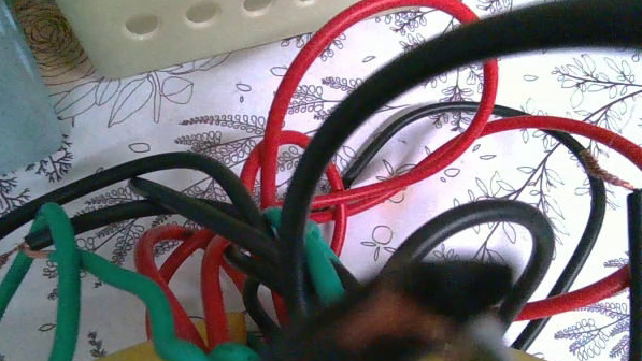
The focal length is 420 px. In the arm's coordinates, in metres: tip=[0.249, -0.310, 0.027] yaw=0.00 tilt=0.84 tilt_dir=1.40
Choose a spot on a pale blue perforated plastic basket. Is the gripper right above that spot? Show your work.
Pale blue perforated plastic basket: pixel (8, 129)
Spot straight below the gripper: (300, 333)
Gap right in the picture: about -0.065 m
Gap up in the picture: about 0.040 m
Picture right, in the arm's axes = (cos(yaw), sin(yaw)) = (cos(0.00), sin(0.00)) = (1.000, 0.000)
Picture up, in the arm's axes = (-sin(yaw), cos(yaw)) = (0.000, 1.000)
Move = gap right * picture right + gap up * picture up = -0.065 * (1.000, 0.000) + 0.040 * (0.000, 1.000) = (-0.065, 0.040) m
Target = tip + move = (0.249, -0.310) + (-0.065, 0.040) = (0.184, -0.270) m
Distance to move = sqrt((-0.065)^2 + 0.040^2) = 0.076 m
Lined up (within 0.02 m)? 0.076 >= 0.02, so no
